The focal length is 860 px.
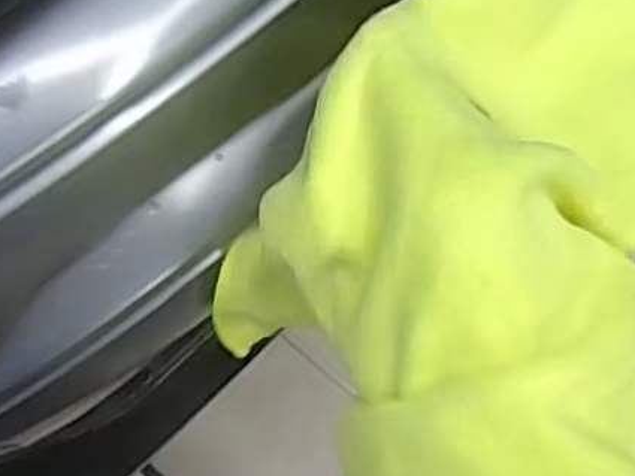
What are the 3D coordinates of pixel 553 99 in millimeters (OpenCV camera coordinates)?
(106, -61, 387)

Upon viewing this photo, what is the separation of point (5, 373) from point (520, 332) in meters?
0.222

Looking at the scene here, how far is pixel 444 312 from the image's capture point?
0.274m

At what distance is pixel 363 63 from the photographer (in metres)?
0.313

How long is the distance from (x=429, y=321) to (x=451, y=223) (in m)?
0.033

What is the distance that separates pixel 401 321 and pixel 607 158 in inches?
6.10

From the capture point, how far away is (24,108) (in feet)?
1.048

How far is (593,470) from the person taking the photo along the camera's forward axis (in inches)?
10.24

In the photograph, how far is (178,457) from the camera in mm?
1201

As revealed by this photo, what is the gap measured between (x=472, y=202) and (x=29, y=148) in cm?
15.9

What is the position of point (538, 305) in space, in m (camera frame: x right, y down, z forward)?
(0.075, 0.023, 0.284)

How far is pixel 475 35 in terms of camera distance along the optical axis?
1.232ft

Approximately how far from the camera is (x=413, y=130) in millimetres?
294

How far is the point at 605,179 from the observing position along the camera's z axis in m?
0.377

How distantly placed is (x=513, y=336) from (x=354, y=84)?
10.6 centimetres

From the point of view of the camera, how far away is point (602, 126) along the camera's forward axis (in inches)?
15.38

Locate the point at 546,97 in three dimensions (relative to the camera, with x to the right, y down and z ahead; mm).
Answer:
(102, -61, 386)

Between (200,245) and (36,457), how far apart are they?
33.0 cm
